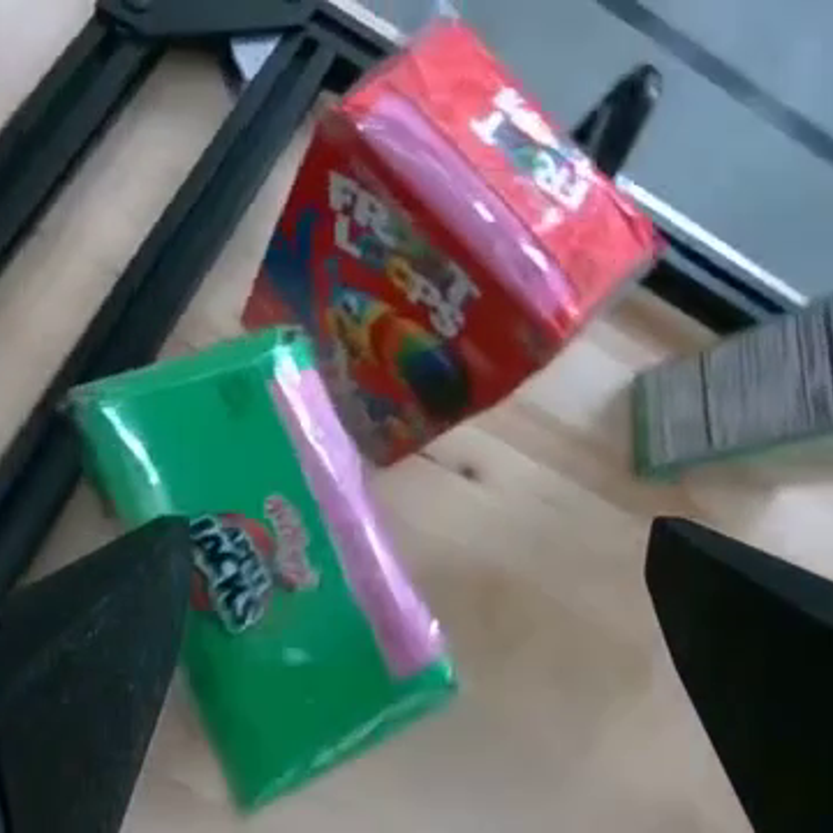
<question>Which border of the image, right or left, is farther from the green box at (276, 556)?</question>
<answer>right</answer>
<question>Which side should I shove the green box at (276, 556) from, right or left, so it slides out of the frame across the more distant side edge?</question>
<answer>left</answer>
